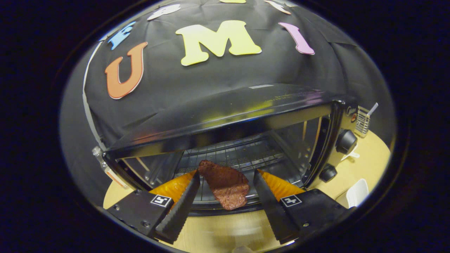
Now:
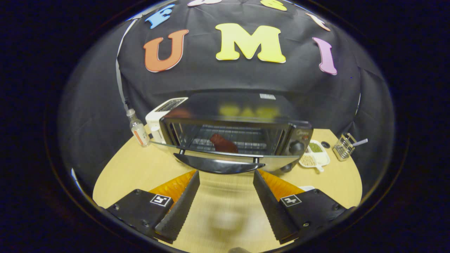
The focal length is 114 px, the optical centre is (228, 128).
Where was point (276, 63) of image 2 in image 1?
[252, 54]
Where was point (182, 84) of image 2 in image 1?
[150, 105]
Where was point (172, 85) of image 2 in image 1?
[140, 109]
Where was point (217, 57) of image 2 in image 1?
[183, 63]
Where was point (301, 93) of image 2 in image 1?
[290, 81]
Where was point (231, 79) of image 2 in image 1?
[205, 84]
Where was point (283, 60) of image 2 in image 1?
[259, 50]
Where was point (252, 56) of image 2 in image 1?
[223, 53]
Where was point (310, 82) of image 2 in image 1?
[294, 68]
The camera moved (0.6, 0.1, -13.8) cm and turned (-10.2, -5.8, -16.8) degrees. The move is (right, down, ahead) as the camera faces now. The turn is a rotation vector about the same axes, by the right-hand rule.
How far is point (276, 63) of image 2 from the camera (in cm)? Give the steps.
In image 1: (252, 54)
Lens distortion: too large to triangulate
Depth by eye ≈ 43.4 cm
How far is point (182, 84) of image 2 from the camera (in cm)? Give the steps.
In image 1: (150, 105)
Lens distortion: too large to triangulate
Depth by eye ≈ 52.3 cm
